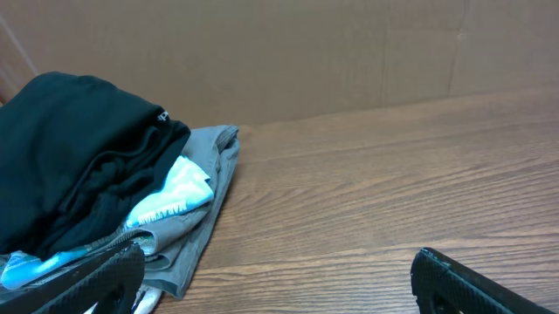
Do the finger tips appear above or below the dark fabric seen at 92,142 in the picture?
below

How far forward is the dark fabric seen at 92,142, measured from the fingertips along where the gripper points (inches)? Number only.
6.9

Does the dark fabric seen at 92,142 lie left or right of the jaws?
left

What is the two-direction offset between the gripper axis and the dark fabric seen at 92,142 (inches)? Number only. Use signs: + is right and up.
(-7.0, -1.3)

